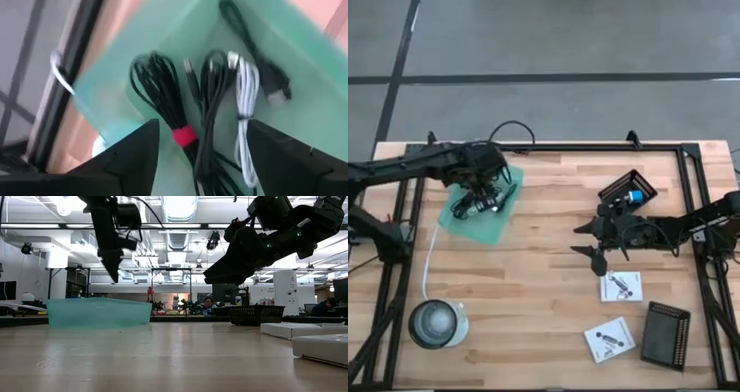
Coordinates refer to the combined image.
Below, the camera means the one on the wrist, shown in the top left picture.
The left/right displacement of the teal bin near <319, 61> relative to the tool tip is 4.8 in to the right.
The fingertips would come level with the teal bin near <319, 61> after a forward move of 4.6 in.
